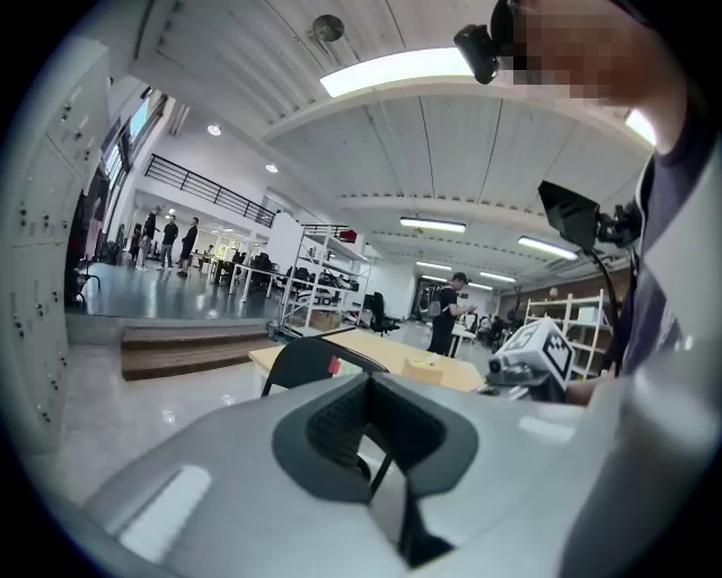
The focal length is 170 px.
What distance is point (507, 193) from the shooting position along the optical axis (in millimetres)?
1799

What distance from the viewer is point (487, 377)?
192mm

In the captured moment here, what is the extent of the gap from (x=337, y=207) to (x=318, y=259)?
138.3 cm

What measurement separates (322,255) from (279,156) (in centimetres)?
160.8

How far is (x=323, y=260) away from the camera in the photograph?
2.639 m

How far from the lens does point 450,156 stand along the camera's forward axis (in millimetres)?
1580

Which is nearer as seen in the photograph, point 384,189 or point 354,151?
point 354,151

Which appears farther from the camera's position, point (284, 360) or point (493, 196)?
point (493, 196)

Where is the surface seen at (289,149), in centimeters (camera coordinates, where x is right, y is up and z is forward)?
(-111.9, 205.5, 196.6)

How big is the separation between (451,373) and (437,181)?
8.009 ft

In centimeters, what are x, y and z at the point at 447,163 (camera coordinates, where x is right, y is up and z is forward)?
(100.6, 155.8, 170.2)

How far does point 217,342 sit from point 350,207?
3.106 metres

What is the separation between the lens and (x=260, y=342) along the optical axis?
1.993 meters

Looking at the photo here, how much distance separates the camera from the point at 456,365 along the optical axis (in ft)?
3.394

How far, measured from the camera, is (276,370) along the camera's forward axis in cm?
47.8

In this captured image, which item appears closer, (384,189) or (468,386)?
(468,386)

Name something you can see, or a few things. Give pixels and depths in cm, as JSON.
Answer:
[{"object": "chair", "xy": [310, 359], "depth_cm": 46.1}]

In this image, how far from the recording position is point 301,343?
0.488 m
